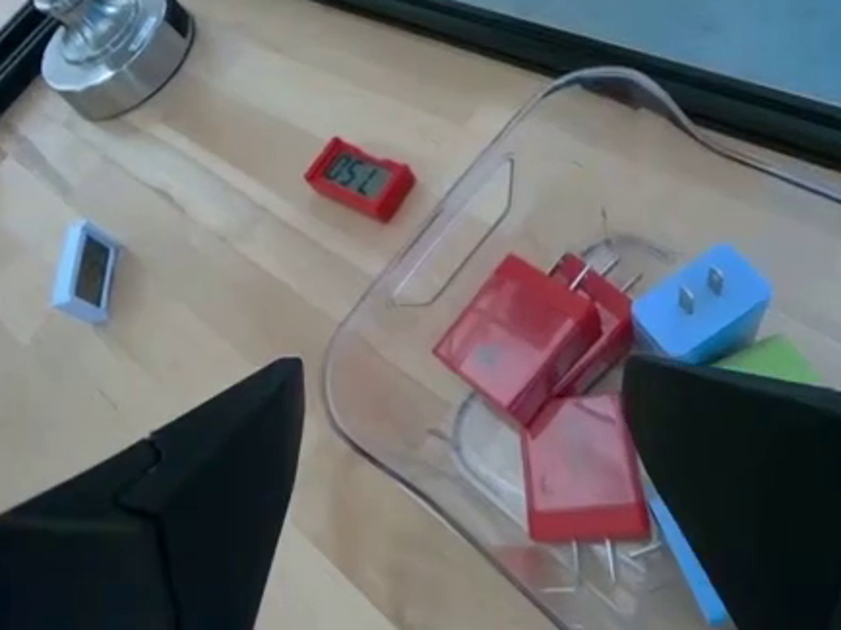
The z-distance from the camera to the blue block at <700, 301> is 23.5 cm.
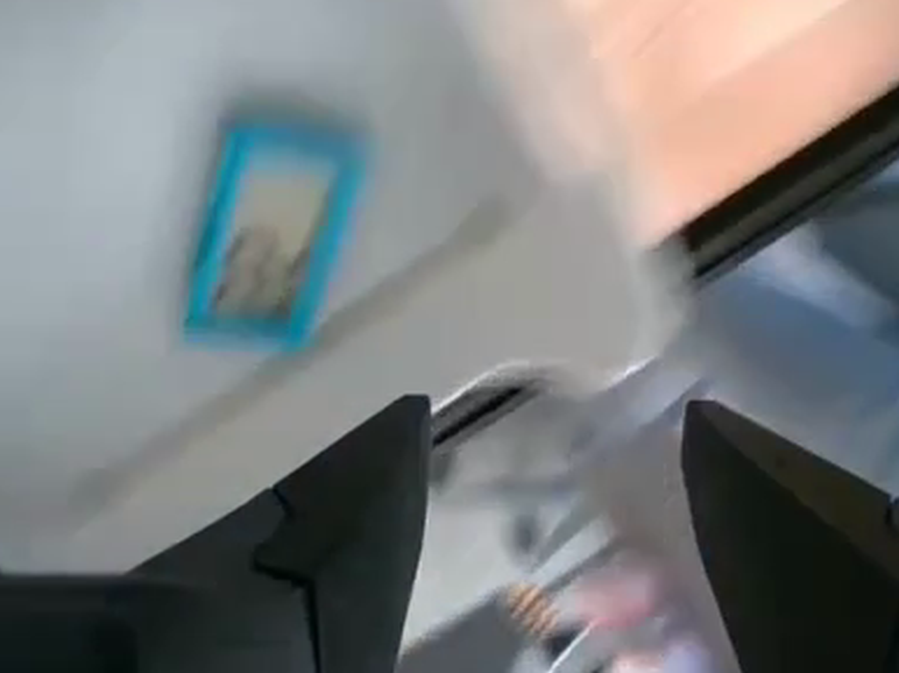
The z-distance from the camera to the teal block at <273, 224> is 20.6 cm.
